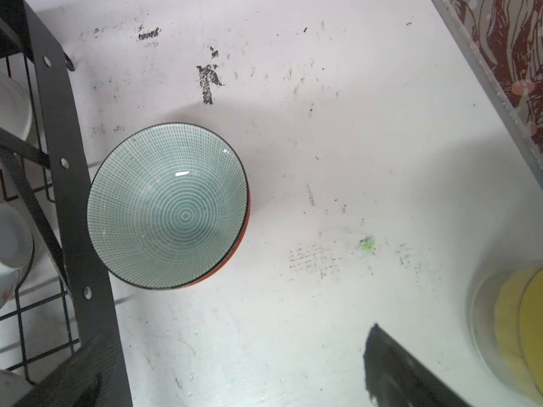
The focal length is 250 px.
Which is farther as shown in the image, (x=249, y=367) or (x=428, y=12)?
(x=428, y=12)

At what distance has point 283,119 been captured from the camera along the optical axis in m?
0.268

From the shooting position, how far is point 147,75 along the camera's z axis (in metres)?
0.262

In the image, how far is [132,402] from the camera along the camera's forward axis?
19.8cm

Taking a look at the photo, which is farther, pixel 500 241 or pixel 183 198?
pixel 500 241

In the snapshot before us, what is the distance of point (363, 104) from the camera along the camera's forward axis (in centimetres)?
28.1

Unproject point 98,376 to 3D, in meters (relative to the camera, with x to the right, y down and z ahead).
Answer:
(-0.057, 0.053, 0.078)

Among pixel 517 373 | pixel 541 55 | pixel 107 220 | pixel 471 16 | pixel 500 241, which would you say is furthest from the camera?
pixel 471 16

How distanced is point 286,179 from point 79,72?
0.836 ft

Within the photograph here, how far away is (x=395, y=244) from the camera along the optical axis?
0.828 ft

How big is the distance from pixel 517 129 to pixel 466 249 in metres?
0.199

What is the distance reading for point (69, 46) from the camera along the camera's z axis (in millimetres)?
260

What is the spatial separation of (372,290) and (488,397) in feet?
0.381

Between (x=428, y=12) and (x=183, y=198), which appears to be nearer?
(x=183, y=198)

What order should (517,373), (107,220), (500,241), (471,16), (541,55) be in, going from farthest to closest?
(471,16) > (541,55) > (500,241) > (517,373) > (107,220)

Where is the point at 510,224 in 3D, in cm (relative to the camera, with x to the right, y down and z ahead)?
(22.3, 1.8, 26.9)

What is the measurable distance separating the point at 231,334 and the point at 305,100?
22.9cm

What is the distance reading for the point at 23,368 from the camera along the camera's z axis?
191 millimetres

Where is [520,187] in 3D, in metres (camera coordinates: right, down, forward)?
(0.241, -0.016, 0.279)

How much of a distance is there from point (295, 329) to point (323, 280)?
0.154ft

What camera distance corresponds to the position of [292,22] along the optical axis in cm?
29.6

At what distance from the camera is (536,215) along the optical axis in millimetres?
274

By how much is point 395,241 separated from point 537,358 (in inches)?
4.14
